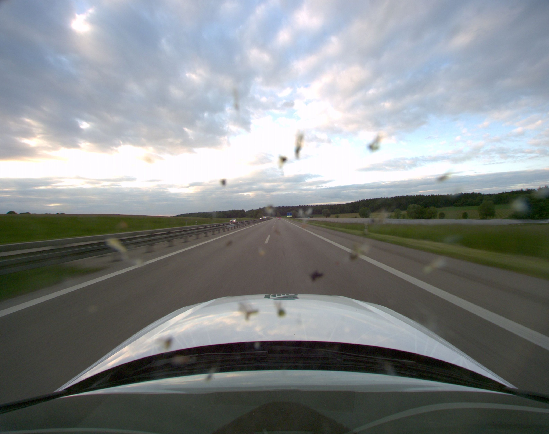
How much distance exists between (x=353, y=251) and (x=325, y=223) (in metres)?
26.6

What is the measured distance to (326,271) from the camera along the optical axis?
5.79m

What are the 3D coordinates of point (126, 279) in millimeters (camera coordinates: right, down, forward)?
(-4065, 1671, 5485)

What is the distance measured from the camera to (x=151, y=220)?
48.8 meters

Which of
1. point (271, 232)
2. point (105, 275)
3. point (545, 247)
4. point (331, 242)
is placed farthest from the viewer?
point (271, 232)

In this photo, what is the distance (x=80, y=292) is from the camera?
175 inches

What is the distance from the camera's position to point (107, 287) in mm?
4790

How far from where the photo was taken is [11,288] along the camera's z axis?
4596mm

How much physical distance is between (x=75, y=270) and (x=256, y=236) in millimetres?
11570

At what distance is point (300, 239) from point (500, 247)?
31.1ft

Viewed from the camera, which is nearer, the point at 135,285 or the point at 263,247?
the point at 135,285

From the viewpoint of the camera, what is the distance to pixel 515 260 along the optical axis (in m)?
6.17

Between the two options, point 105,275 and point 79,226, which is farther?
point 79,226

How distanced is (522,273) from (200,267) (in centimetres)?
883

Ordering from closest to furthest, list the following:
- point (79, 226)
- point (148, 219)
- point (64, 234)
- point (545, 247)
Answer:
point (545, 247)
point (64, 234)
point (79, 226)
point (148, 219)

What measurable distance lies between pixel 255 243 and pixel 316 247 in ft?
12.5

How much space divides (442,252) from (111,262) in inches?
504

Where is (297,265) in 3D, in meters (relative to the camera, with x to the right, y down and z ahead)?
(0.61, 1.56, 6.50)

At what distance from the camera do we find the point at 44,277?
213 inches

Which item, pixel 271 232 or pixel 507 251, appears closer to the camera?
pixel 507 251

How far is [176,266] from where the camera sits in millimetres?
6697

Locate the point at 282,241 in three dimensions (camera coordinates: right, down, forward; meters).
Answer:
(0.29, 1.63, 13.36)

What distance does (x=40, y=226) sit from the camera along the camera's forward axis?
24.7 metres
